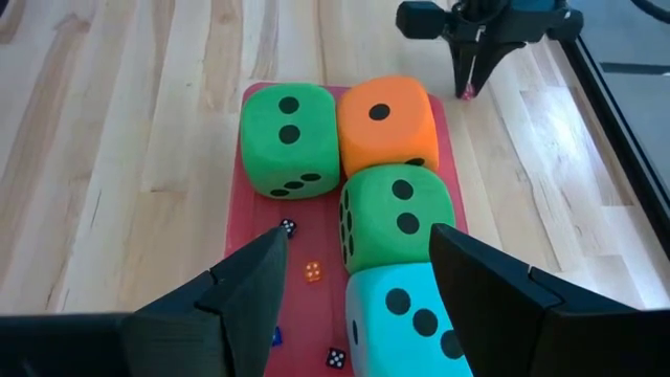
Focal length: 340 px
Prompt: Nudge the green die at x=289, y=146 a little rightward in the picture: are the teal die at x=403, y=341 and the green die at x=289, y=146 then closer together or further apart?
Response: closer together

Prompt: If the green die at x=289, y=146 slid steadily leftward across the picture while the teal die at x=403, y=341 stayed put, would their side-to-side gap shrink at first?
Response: no

